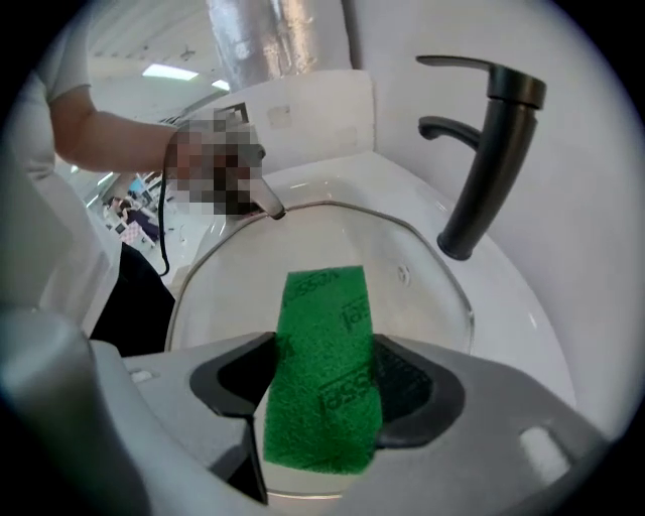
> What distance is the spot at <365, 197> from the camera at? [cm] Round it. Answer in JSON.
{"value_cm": 25}
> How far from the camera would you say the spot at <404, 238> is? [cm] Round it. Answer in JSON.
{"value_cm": 18}
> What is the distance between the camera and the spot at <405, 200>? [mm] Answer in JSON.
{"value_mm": 220}
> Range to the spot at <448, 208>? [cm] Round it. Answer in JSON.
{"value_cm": 18}
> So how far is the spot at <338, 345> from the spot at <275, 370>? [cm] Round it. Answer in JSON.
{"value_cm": 4}
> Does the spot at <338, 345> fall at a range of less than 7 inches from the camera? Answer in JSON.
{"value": true}
